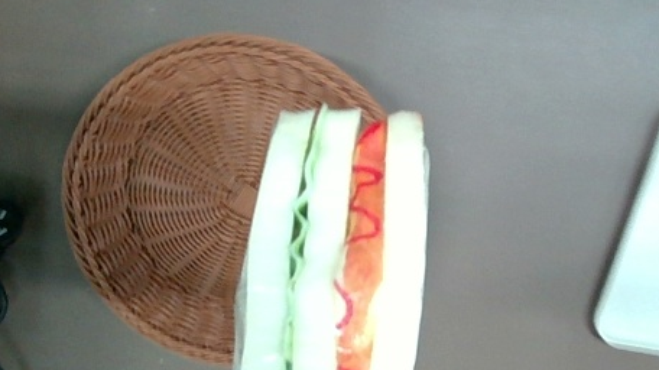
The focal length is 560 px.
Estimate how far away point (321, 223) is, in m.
0.163
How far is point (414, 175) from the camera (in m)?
0.172
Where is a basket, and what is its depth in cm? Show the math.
Location: (165, 158)
Edges: (112, 309), (280, 40)
Span in the image = √((280 − 112)² + (309 − 40)²) = 317 px
True span ≈ 27.1 cm
Distance from the camera = focal length × true span ÷ span in the image = 560 × 27.1 ÷ 317 = 47.9 cm
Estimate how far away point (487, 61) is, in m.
0.512
